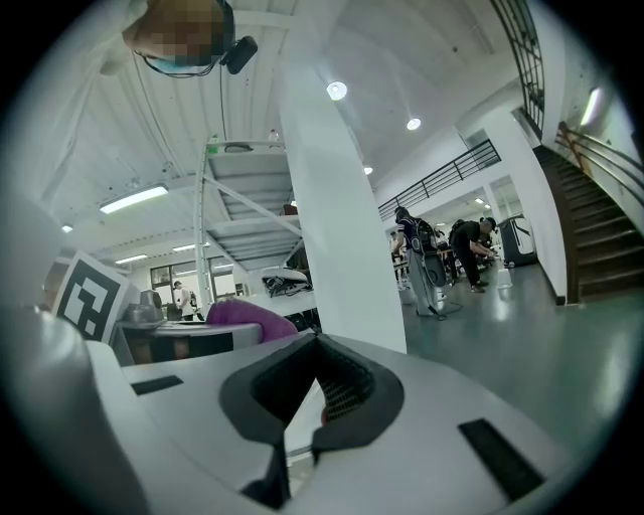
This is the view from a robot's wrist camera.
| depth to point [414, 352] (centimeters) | 109 |
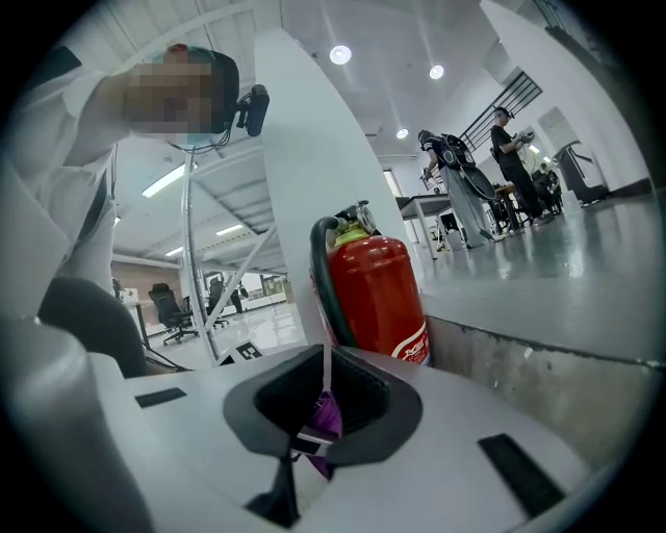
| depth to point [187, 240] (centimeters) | 49 |
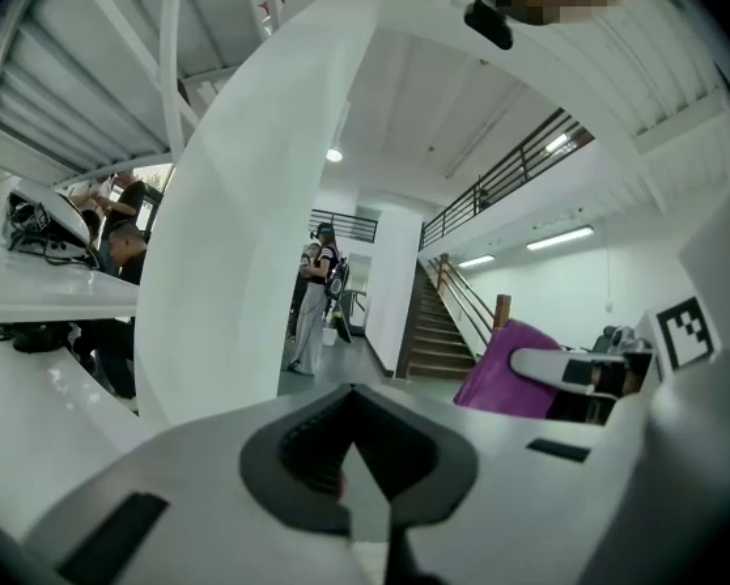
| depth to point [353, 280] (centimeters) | 573 |
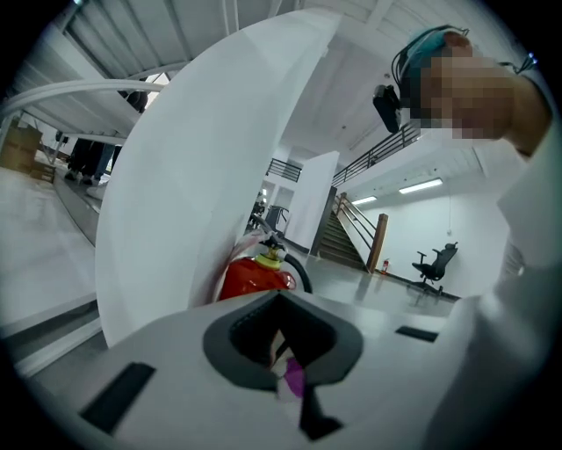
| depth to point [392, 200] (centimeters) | 326 |
